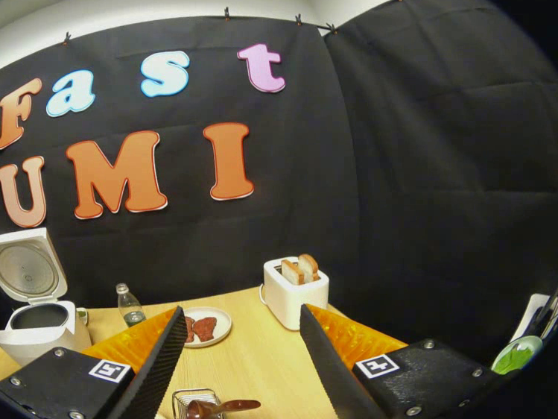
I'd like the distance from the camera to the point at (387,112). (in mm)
785 millimeters
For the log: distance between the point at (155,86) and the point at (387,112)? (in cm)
87.1 centimeters
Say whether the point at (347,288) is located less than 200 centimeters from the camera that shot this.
yes
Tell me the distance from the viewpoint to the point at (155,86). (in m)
0.661 meters
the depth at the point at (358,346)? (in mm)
92 millimeters
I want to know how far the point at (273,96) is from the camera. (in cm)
83.7 centimeters
